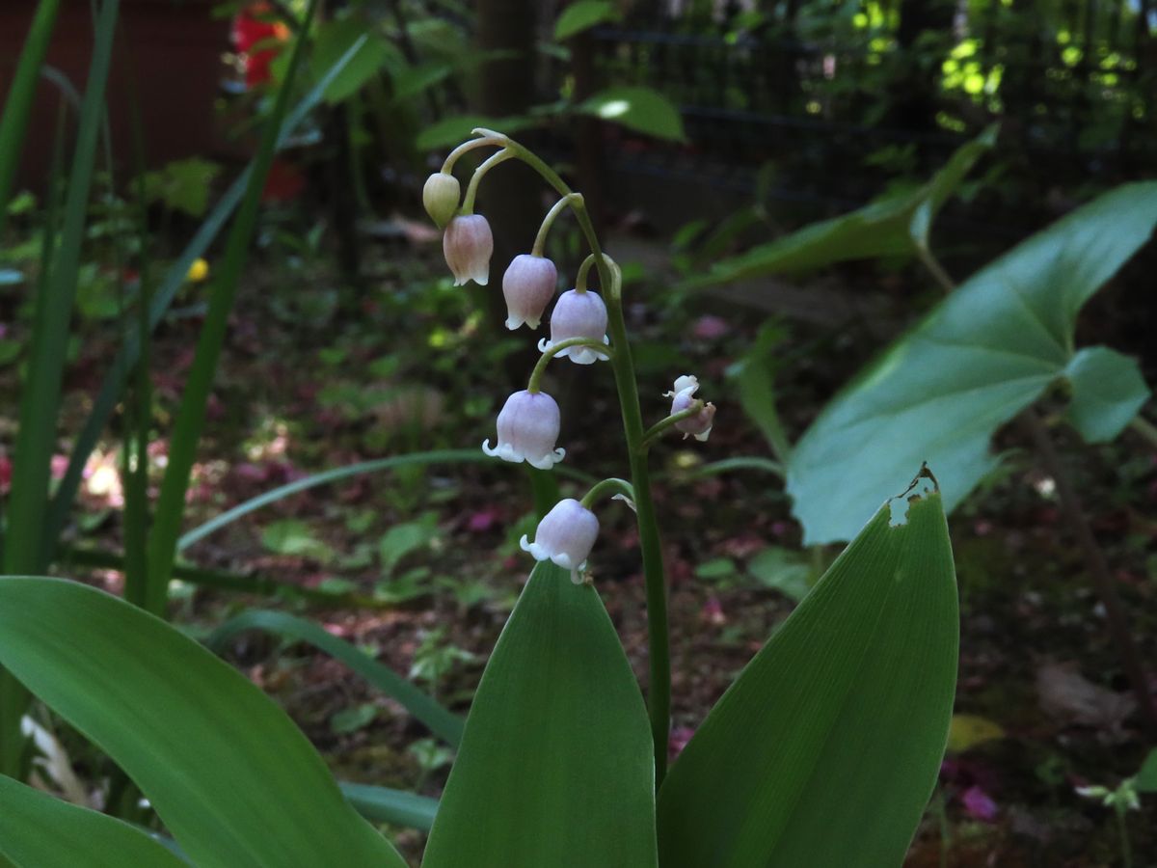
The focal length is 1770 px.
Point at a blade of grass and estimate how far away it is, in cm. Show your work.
Pixel: (158, 309)
Opposite edges: (42, 559), (363, 36)
Span in pixels = √((363 - 42)² + (559 - 36)²) = 614 px
Physical span ≈ 10.8 cm
Distance = focal length · physical span / span in pixels = 1770 · 10.8 / 614 = 31.1 cm
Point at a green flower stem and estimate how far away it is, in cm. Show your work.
Pixel: (636, 468)
Opposite edges: (525, 149), (659, 782)
Span in pixels = √((659 - 525)² + (782 - 149)²) = 647 px
Physical span ≈ 8.4 cm
Distance = focal length · physical span / span in pixels = 1770 · 8.4 / 647 = 23.0 cm
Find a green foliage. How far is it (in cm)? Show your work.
Pixel: (856, 230)
Opposite edges: (685, 284), (995, 139)
Span in pixels = √((995 - 685)² + (284 - 139)²) = 342 px
Physical span ≈ 7.2 cm
Distance = focal length · physical span / span in pixels = 1770 · 7.2 / 342 = 37.3 cm
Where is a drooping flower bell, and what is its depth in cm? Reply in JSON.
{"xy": [565, 537], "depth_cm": 22.7}
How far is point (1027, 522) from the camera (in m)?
0.479
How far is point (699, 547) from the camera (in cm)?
47.4
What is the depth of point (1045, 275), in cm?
34.4
